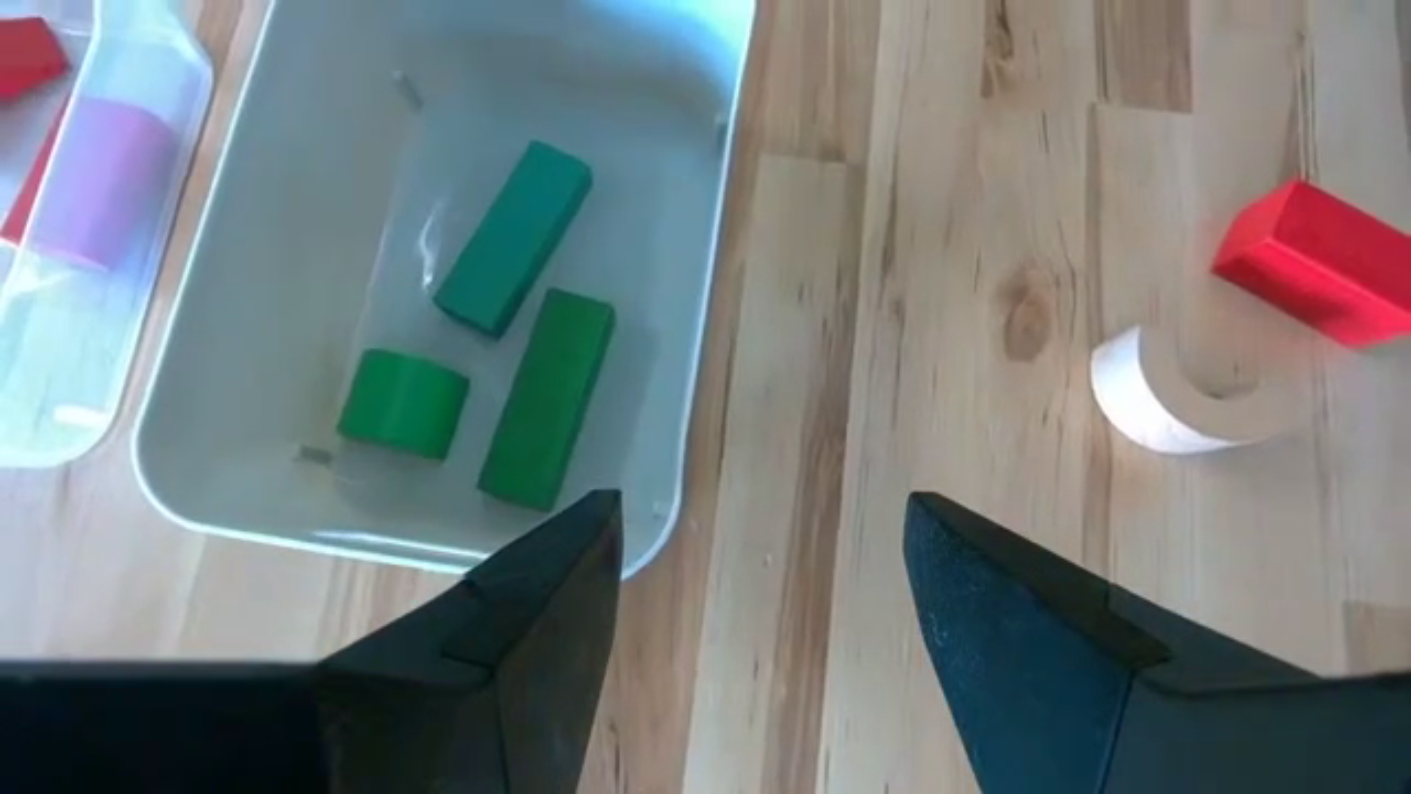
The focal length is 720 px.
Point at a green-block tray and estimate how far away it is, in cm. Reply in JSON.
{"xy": [686, 331], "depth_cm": 26.8}
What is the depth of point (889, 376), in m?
0.27
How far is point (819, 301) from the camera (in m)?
0.28
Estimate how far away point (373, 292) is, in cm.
26.8
